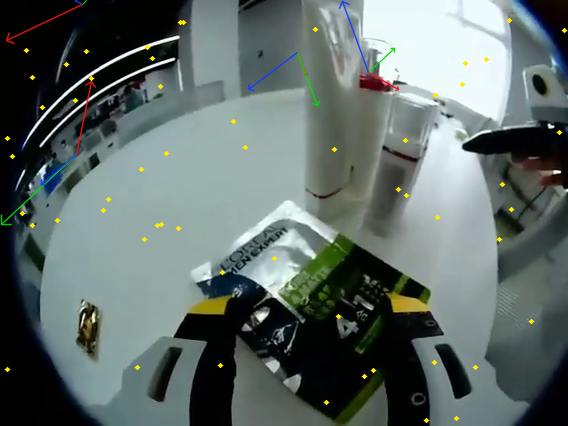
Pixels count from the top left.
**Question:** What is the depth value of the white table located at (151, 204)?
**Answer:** 7.9 inches

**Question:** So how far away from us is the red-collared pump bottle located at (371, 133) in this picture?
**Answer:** 5.4 inches

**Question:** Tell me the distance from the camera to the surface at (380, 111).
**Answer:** 5.0 inches

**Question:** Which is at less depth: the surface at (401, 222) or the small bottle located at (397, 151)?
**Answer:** The small bottle located at (397, 151)

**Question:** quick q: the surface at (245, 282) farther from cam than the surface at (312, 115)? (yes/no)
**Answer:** Yes

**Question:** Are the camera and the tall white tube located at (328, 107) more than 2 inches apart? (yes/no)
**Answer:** Yes

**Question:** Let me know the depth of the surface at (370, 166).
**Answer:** 6.3 inches

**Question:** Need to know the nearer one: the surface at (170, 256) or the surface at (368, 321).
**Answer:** The surface at (368, 321)

